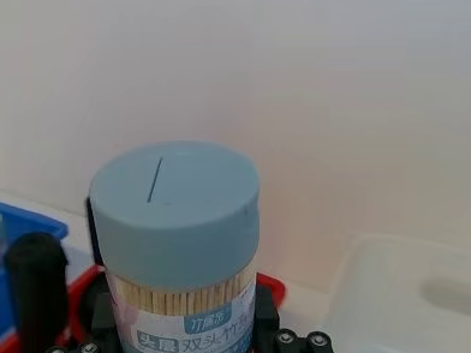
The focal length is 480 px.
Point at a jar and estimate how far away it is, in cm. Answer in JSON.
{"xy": [177, 267], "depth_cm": 11.6}
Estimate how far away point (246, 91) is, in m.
0.479
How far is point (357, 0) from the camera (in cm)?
39.6
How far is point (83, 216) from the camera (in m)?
0.685
